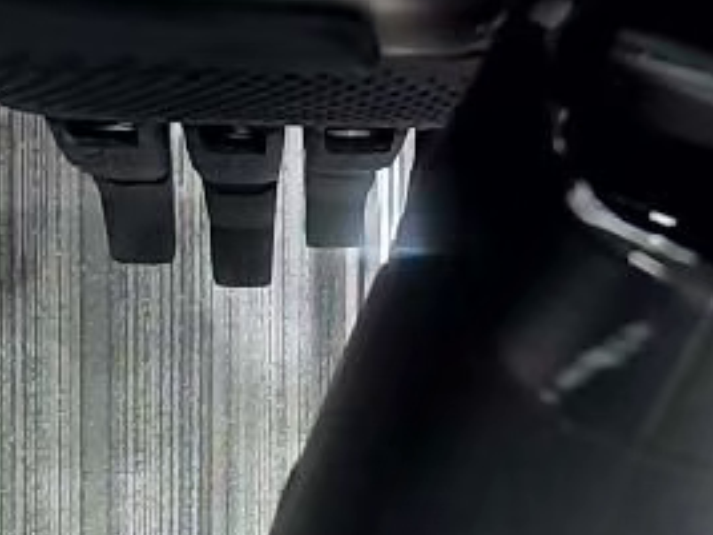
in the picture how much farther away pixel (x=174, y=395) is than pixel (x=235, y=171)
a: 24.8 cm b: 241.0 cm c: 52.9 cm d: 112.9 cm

c: 52.9 cm

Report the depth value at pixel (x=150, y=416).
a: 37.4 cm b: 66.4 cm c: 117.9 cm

b: 66.4 cm

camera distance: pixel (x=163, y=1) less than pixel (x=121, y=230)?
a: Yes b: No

a: Yes

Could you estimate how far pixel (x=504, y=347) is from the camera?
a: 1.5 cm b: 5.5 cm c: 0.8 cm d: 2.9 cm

b: 5.5 cm

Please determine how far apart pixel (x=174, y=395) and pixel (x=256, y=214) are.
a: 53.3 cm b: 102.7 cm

a: 53.3 cm

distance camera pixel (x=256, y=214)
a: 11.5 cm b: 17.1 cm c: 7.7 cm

b: 17.1 cm

